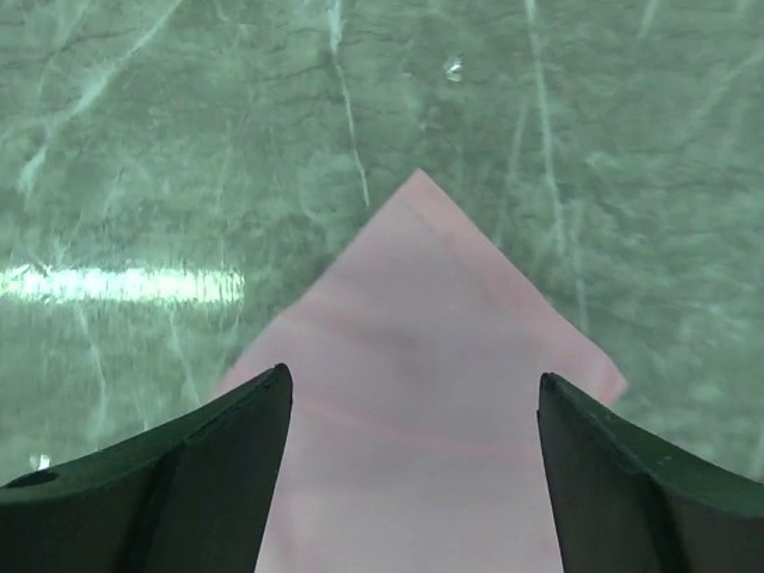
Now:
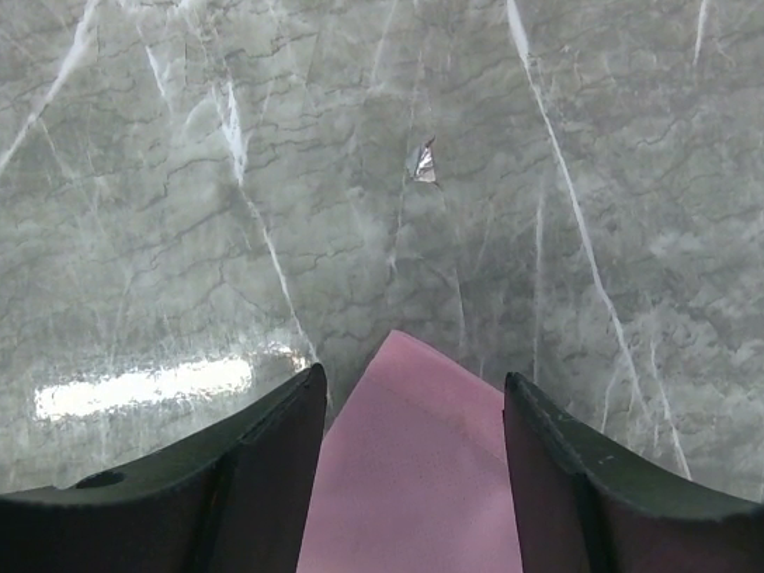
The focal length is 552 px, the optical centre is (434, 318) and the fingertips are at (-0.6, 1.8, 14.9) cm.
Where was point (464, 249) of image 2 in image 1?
[470, 130]
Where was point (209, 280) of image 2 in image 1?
[303, 111]
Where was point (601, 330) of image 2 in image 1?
[546, 204]
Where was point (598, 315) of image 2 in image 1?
[546, 194]
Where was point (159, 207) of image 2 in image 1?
[278, 54]
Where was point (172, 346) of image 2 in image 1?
[272, 149]
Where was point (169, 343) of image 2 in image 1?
[271, 146]
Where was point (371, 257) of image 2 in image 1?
[410, 121]
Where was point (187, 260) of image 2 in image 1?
[291, 94]
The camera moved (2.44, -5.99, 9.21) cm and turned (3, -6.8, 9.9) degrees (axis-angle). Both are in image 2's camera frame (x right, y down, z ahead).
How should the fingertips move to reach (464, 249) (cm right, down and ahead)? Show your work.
Match in image 1: (470, 130)
Lens distortion: small
With the camera's turn undone = (470, 130) rotated by (-3, 6.8, -9.9) degrees = (505, 151)
Parallax in y = 151 - 249 = -98 px
Pixels from centre = 151 - 318 = -167 px
Depth = (focal length * move down - pixels from centre * move ahead) / parallax = (552 * (-5.99) - (-167) * 9.21) / (-98) = (-3306.48 - (-1538.07)) / (-98) = -1768.41 / (-98) = 18.0 cm
Right of the camera = (x - centre x) * depth / focal length = (464 - 434) * 18.0 / 552 = 1.0 cm
Down from the camera = (y - centre y) * depth / focal length = (249 - 318) * 18.0 / 552 = -2.2 cm
Offset = (right, down, depth) - fingertips = (1.0, -2.2, 18.0) - (-0.6, 1.8, 14.9) = (1.6, -4.0, 3.1) cm
Is that point where the fingertips would close? no
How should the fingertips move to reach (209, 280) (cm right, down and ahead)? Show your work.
Match in image 1: (303, 111)
Lens distortion: small
With the camera's turn undone = (303, 111) rotated by (-3, 6.8, -9.9) degrees = (342, 167)
Parallax in x = 342 - 209 = 133 px
Pixels from centre = 342 - 434 = -92 px
Depth = (focal length * move right - pixels from centre * move ahead) / parallax = (552 * 2.44 - (-92) * 9.21) / 133 = (1346.88 - (-847.32)) / 133 = 2194.2 / 133 = 16.5 cm
Right of the camera = (x - centre x) * depth / focal length = (209 - 434) * 16.5 / 552 = -6.7 cm
Down from the camera = (y - centre y) * depth / focal length = (280 - 318) * 16.5 / 552 = -1.1 cm
Offset = (right, down, depth) - fingertips = (-6.7, -1.1, 16.5) - (-0.6, 1.8, 14.9) = (-6.1, -2.9, 1.6) cm
Is that point where the fingertips would close? no
